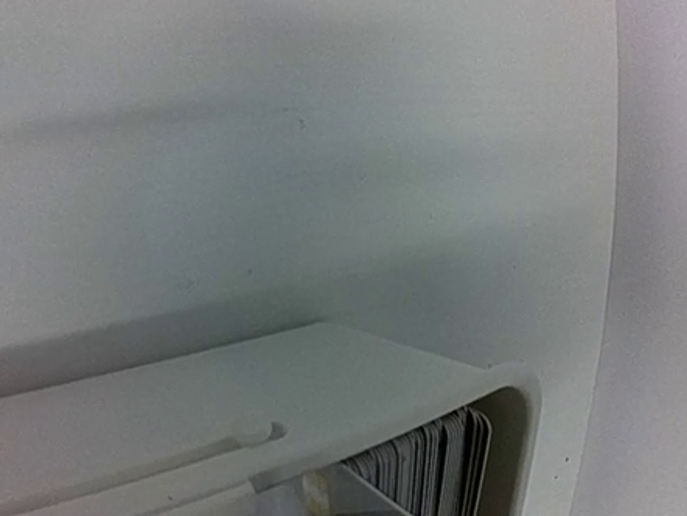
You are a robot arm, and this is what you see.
With point (157, 454) set to zero depth, point (498, 277) sits at five inches.
With point (10, 465) set to zero depth, point (272, 30) sits at two inches.
With point (69, 487) set to zero depth, point (265, 42) sits at two inches.
The picture puts point (333, 117) at a depth of five inches.
The actual distance between point (333, 117) and point (498, 277) is close to four inches.
